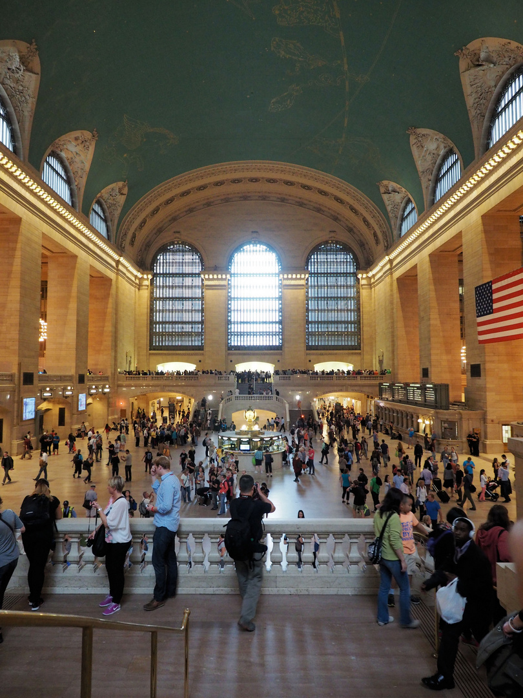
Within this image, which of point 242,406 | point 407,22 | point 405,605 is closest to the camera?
point 405,605

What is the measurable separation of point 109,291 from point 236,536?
29.5m

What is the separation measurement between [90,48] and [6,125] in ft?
14.8

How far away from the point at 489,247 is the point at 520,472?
47.2ft

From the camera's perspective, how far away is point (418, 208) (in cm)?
2592

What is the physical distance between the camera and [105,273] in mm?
29344

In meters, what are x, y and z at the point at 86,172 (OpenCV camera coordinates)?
(-9.29, -9.32, 24.05)

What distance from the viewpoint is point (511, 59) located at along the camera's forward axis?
16953 millimetres

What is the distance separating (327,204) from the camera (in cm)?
3544

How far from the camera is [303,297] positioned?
122ft

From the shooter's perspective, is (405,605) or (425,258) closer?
(405,605)

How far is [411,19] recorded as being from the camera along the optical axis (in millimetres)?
17250

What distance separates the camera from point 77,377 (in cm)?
2422

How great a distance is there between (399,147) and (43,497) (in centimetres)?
2580

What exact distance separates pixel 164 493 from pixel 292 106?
981 inches

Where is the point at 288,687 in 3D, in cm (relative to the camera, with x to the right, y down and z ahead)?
(16, 207, 278)

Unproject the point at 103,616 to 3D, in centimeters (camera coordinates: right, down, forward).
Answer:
(-125, 213, 360)

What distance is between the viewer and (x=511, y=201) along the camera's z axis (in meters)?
17.4

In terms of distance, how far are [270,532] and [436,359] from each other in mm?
22525

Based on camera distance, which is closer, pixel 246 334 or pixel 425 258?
pixel 425 258

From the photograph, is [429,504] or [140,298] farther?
[140,298]

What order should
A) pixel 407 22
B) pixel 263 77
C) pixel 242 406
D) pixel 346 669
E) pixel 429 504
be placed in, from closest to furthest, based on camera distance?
pixel 346 669 → pixel 429 504 → pixel 407 22 → pixel 263 77 → pixel 242 406

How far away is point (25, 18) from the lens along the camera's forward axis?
15.4m
